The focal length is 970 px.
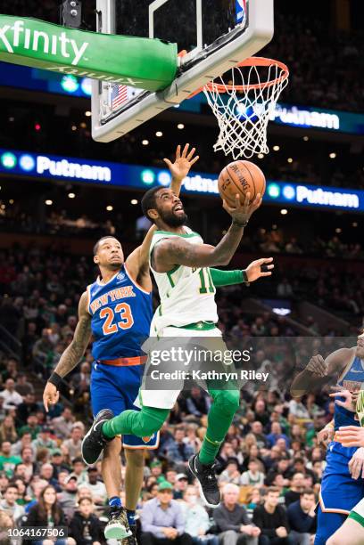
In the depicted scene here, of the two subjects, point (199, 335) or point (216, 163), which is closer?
point (199, 335)

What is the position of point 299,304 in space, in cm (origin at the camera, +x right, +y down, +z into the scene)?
(330, 89, 2722)

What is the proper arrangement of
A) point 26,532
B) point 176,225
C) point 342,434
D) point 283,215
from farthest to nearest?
point 283,215
point 26,532
point 176,225
point 342,434

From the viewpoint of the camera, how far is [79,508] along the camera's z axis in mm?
10742

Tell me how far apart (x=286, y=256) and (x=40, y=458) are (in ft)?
57.9

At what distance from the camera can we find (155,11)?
7051mm

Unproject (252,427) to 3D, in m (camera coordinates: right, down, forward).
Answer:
(1.12, 2.48, 15.50)

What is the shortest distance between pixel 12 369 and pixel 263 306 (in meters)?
10.8

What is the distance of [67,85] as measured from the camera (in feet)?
71.1

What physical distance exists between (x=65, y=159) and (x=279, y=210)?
10.5 meters

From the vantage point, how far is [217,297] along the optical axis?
81.5 feet

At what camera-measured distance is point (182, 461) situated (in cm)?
1374

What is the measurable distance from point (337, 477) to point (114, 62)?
3.24m

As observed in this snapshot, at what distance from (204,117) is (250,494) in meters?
14.4

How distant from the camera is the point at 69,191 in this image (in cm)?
2811

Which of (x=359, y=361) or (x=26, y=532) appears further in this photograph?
(x=26, y=532)

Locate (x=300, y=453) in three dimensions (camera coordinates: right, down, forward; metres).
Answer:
(1.77, 2.71, 14.45)

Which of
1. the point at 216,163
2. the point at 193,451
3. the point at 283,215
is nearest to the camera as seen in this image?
the point at 193,451

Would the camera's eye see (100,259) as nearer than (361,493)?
No

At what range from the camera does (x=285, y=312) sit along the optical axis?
26375 mm

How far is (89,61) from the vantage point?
258 inches

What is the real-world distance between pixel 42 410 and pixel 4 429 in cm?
223

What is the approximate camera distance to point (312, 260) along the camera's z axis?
98.4 feet
